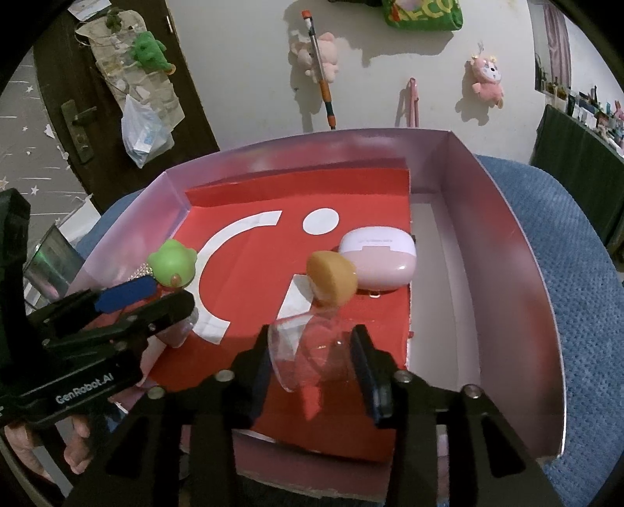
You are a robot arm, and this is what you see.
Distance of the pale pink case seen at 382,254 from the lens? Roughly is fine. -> 14 cm
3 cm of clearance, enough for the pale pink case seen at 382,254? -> no
